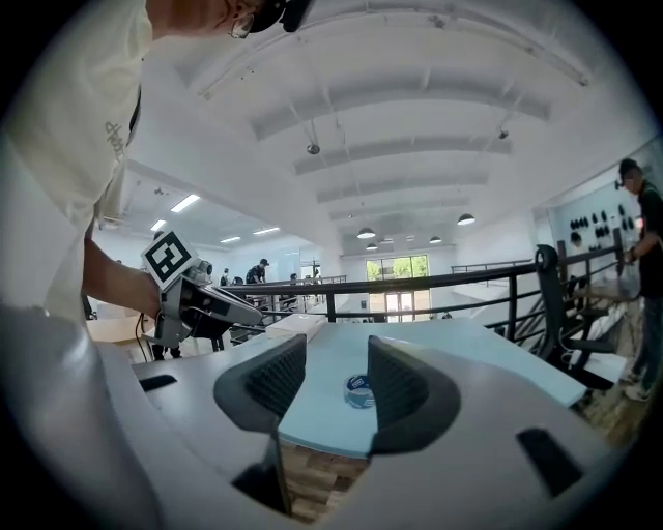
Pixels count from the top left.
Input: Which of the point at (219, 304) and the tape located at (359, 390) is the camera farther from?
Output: The tape located at (359, 390)
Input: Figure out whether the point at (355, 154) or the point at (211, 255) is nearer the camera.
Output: The point at (355, 154)
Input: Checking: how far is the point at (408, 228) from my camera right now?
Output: 601 centimeters
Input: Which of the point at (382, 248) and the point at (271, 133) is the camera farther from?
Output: The point at (382, 248)
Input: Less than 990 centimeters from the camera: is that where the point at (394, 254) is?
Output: Yes
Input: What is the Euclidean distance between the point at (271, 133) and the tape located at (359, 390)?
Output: 331 centimeters
